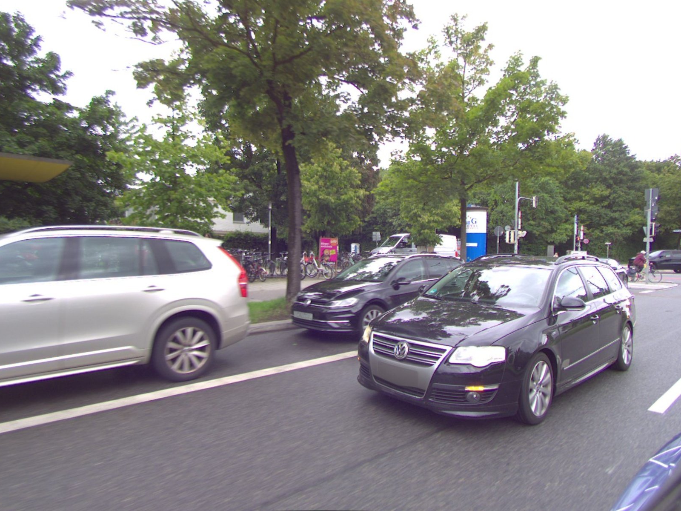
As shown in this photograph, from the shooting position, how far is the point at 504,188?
173ft

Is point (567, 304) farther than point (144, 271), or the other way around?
point (144, 271)

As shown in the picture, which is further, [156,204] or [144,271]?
[156,204]

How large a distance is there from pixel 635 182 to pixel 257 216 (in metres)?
50.5

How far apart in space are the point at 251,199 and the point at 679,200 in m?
53.9

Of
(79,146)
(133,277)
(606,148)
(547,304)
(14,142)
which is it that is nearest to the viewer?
(547,304)

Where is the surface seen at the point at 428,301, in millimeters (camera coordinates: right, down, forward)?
(984, 497, 4772)

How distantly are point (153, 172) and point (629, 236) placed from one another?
62222 millimetres

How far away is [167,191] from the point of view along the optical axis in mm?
13370

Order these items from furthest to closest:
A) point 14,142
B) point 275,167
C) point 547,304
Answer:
point 275,167 > point 14,142 > point 547,304

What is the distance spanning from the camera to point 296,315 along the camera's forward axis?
296 inches

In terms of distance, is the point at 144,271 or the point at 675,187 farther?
the point at 675,187

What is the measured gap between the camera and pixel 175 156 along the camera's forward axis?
518 inches

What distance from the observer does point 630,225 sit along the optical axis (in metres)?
51.3

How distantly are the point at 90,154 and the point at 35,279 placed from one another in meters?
18.0

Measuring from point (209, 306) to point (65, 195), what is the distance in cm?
1746

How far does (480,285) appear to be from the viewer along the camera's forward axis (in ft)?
19.8

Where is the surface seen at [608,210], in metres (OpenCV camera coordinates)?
(32.53, -5.29, 52.81)

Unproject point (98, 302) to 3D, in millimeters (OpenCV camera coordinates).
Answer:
(-2505, 467, 4270)

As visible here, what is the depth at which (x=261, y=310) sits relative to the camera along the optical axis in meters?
9.11

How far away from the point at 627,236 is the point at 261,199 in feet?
149

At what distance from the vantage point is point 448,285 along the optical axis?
5.44 metres

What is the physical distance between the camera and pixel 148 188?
14.1m
